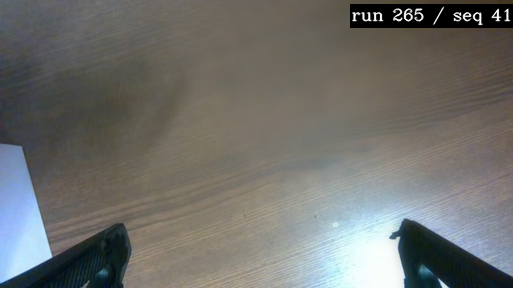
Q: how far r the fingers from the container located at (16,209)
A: 239 millimetres.
